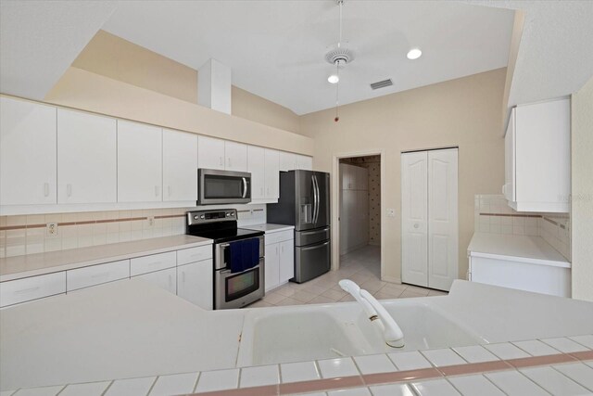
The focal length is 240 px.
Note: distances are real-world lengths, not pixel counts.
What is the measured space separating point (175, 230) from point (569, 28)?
3.49 meters

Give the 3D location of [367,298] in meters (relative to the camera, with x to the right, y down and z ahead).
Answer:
(0.26, 0.36, 0.88)

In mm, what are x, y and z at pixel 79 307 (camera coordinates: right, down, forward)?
(-894, 450, 1001)

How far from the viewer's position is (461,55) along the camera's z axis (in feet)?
9.22

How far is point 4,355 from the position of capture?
70 cm

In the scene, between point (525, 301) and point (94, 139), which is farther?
point (94, 139)

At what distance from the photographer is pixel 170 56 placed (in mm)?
2922

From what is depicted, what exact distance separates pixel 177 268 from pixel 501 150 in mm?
4003

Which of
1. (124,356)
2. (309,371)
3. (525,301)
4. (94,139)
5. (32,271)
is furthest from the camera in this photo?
(94,139)

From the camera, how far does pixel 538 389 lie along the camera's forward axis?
1.40 feet

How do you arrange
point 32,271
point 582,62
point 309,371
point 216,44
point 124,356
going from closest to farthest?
point 309,371 < point 124,356 < point 582,62 < point 32,271 < point 216,44

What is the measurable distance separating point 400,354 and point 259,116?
411 centimetres

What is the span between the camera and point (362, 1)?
6.71ft

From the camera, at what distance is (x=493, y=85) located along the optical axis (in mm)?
3062

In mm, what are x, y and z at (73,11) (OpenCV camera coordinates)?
(-808, -675, 882)

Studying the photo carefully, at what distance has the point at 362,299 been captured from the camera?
887 mm

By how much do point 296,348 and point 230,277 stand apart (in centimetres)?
208

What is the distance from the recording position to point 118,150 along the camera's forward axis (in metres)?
2.31

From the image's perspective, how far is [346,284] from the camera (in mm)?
987

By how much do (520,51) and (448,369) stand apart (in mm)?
1549

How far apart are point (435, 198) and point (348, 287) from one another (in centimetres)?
314

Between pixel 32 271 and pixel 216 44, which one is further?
pixel 216 44

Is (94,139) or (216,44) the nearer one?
(94,139)
